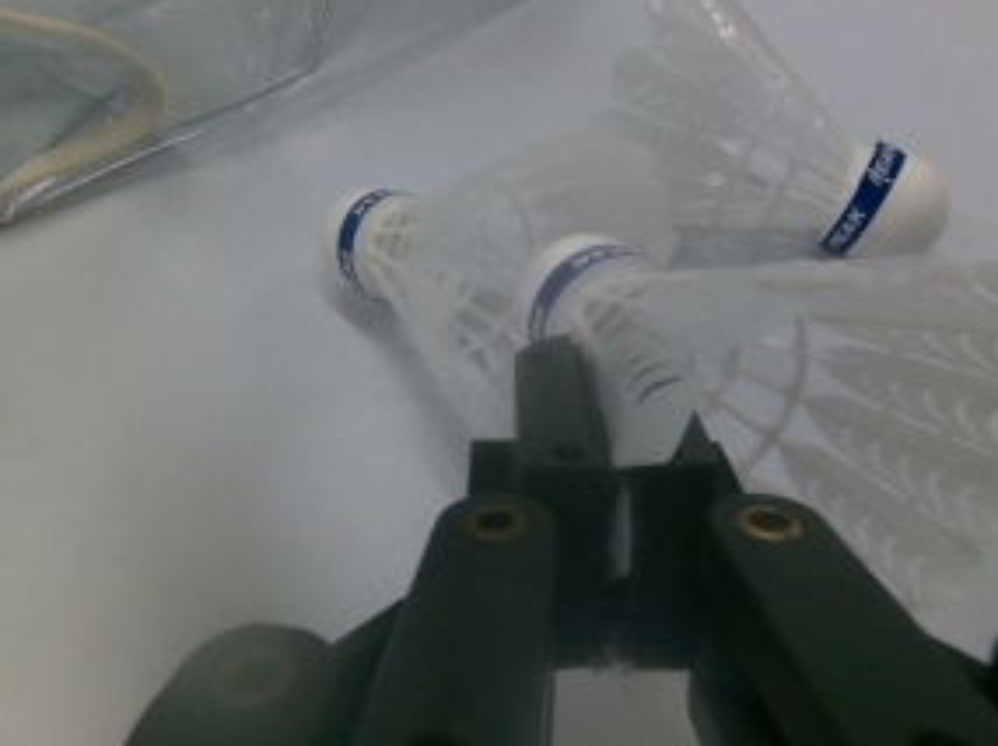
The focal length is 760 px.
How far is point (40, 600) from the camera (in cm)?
15.0
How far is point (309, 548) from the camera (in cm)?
15.1
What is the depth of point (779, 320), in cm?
11.0
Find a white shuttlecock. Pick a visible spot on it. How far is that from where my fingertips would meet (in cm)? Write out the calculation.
Where the fingertips would meet: at (577, 397), depth: about 11.2 cm
White shuttlecock: at (789, 190), depth: about 16.8 cm
Ahead = object depth - fingertip depth = 16.8 - 11.2 = 5.6 cm
Right of the fingertips: about 5.1 cm
Down from the fingertips: about -4.2 cm
Straight-line distance = sqrt(ahead^2 + right^2 + down^2) = sqrt(5.6^2 + 5.1^2 + (-4.2)^2) = 8.7 cm
